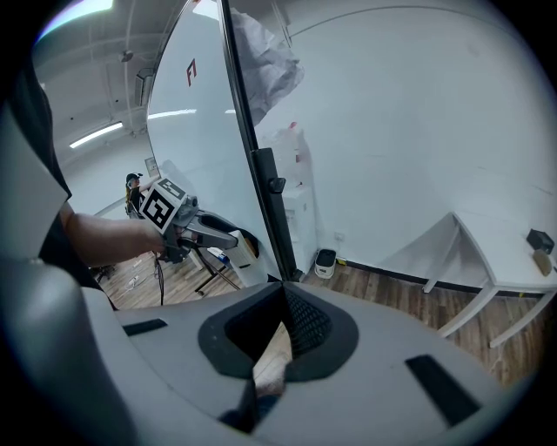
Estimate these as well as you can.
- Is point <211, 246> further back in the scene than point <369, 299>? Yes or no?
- No.
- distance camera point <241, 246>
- 10.8 inches.
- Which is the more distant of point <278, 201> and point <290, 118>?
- Point <290, 118>.
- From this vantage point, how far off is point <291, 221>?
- 39.8 inches.
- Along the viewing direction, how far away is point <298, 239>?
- 41.9 inches.
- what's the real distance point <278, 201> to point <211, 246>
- 6.0 inches.
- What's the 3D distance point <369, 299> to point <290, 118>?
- 64.1 inches.
